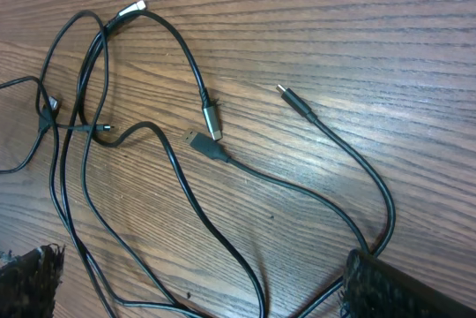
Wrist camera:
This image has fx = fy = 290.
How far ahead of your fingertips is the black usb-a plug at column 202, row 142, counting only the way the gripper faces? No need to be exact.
6 inches.
